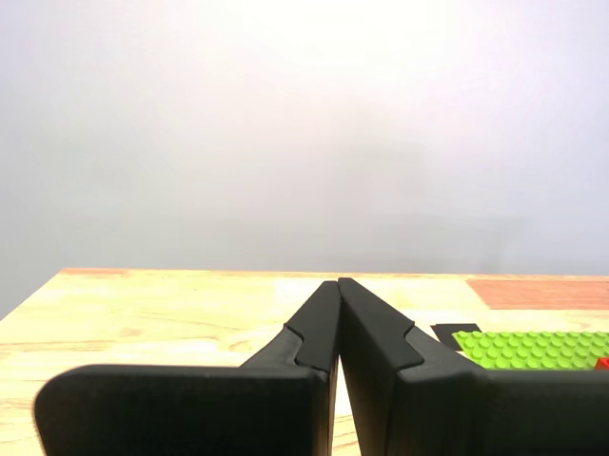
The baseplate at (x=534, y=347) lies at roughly 395 mm from the camera.
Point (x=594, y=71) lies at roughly 951 mm from the camera.
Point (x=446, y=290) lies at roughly 502 mm from the camera.
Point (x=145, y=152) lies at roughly 972 mm from the camera.
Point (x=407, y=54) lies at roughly 922 mm from the camera.
